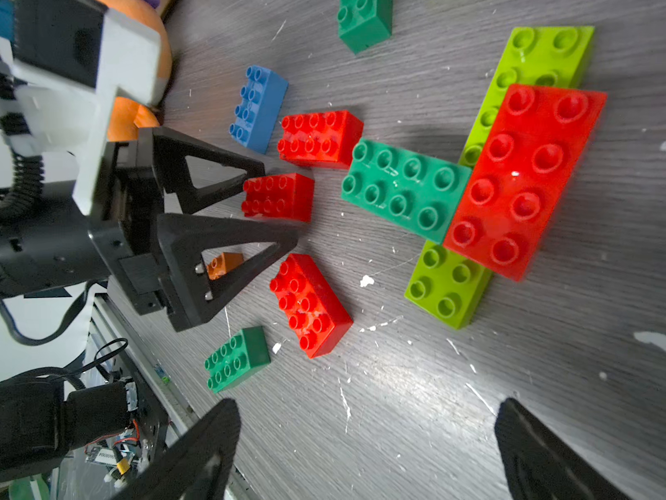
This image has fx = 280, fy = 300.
1. Measuring each object's horizontal distance from the right edge of the image, which is closer, the adjoining red oblong brick near (544, 123) or the blue brick near (263, 92)?
(a) the adjoining red oblong brick
(b) the blue brick
a
2. If this photo were converted to a disparity image with closer points shown lighter, which would be darker, the adjoining red oblong brick near (544, 123) or the blue brick near (263, 92)?
(a) the adjoining red oblong brick
(b) the blue brick
b
3. To bring the adjoining red oblong brick near (544, 123) to the middle of the view, should the image content be dragged left or right?
(a) right
(b) left
b
4. Which gripper side, left or right, should face away from the blue brick near (263, 92) for a sideways push, as the camera sees it?
(a) right
(b) left
a
